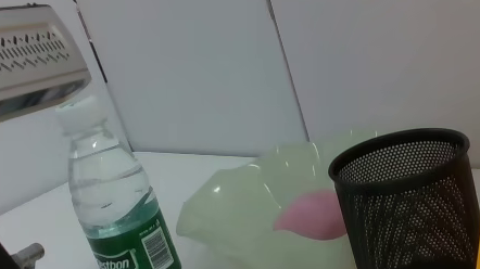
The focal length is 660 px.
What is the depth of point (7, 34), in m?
0.31
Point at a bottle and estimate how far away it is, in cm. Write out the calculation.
Position in the image: (114, 200)
Edges: (81, 227), (154, 195)
Span in pixels = √((154 - 81)² + (227 - 195)²) = 80 px
Real span ≈ 5.9 cm
Depth = focal length · real span / span in pixels = 660 · 5.9 / 80 = 48.7 cm
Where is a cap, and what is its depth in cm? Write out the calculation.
Position in the image: (80, 115)
Edges: (59, 123), (100, 105)
Span in pixels = √((100 - 59)² + (123 - 105)²) = 45 px
Real span ≈ 3.1 cm
Depth = focal length · real span / span in pixels = 660 · 3.1 / 45 = 45.5 cm
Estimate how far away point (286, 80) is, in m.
0.73
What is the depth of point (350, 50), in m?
0.64
